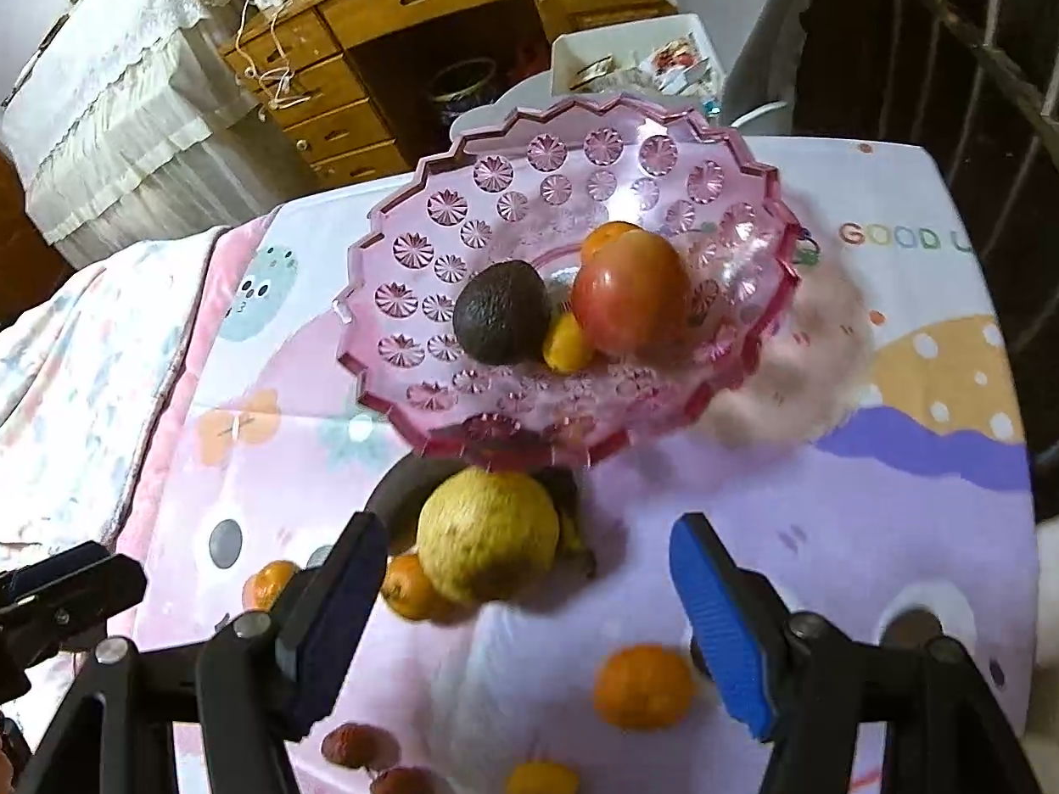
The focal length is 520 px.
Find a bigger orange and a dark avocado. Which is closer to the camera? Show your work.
Bigger orange: at (646, 685), depth ≈ 19.3 cm
Dark avocado: at (500, 322), depth ≈ 28.6 cm
Depths: 19.3 < 28.6
Closer to the camera: bigger orange
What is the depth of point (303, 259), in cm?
46.4
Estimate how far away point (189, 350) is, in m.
0.676
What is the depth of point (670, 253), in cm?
25.5
